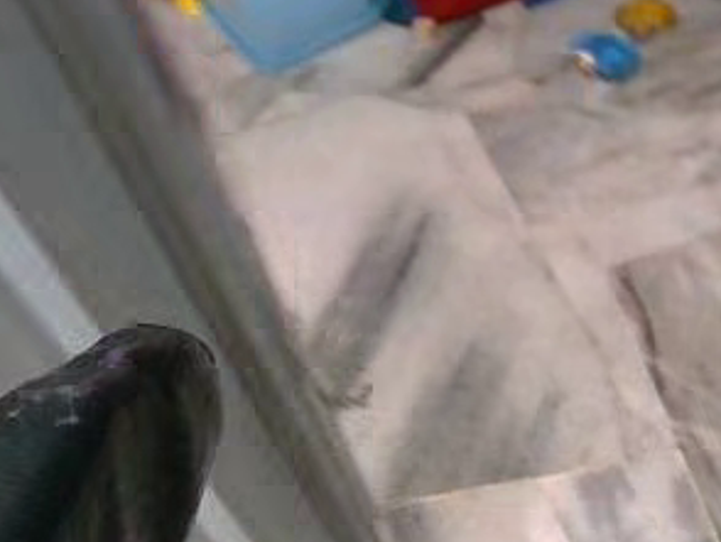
* **distance from point (562, 332) to point (11, 423) (cm):** 105.1
* **estimated depth of point (403, 396) (cm):** 108.8
* **point (562, 332) behind point (717, 516) (depth) (cm):** 18.5
